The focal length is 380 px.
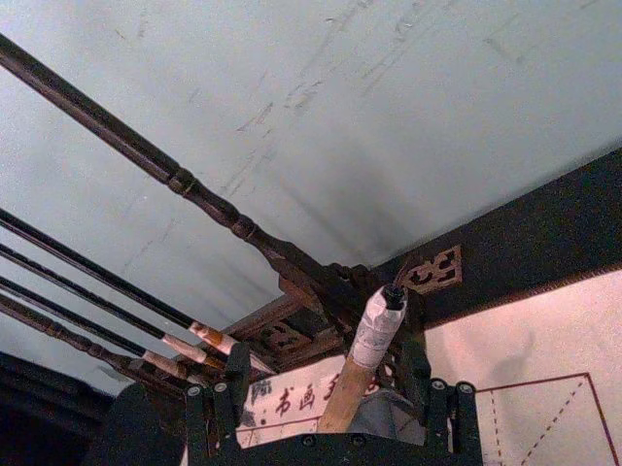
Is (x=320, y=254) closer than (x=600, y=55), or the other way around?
(x=600, y=55)

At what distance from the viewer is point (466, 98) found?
0.831ft

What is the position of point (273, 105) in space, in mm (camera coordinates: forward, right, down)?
(282, -26, -95)

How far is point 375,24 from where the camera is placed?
23.1 cm

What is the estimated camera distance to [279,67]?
260 mm

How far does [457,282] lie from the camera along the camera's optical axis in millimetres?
288

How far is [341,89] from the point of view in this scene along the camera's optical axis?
265 millimetres

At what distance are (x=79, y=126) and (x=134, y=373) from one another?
23.5 cm

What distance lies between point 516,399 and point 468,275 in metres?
0.098

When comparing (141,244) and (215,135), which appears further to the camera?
(141,244)

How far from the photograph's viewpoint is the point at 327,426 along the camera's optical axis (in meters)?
0.178

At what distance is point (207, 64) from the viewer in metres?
0.268

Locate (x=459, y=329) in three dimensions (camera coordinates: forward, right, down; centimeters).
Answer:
(26.2, 10.3, 6.6)

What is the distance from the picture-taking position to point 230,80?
10.78 inches

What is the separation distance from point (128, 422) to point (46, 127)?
588mm

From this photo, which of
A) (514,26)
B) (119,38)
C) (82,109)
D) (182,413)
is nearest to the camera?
(82,109)

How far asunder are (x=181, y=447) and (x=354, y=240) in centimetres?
36.0

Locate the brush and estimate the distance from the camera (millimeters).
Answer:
(374,336), 149 millimeters
